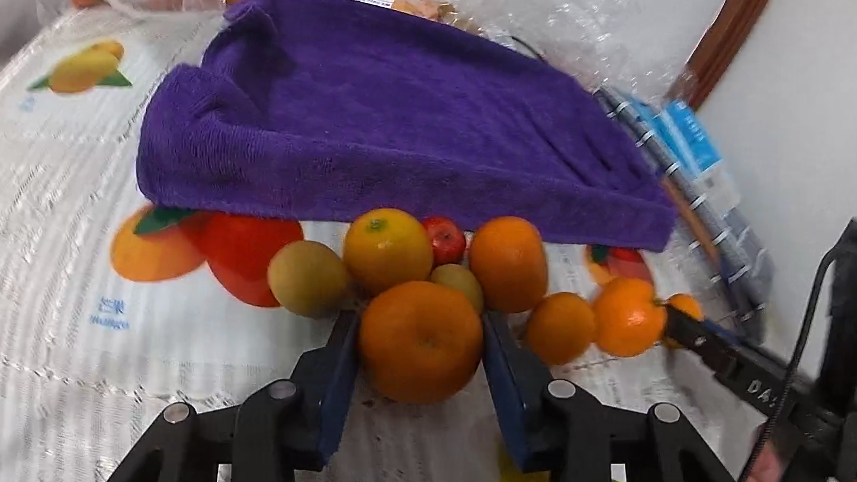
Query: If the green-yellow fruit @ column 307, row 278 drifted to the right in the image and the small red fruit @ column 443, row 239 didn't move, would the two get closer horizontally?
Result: yes
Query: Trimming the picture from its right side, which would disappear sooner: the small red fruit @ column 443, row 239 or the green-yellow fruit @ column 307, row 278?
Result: the small red fruit
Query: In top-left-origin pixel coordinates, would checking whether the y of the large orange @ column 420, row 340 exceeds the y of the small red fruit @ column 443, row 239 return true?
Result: yes
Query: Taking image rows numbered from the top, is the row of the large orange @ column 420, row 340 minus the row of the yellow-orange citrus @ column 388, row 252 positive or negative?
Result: positive
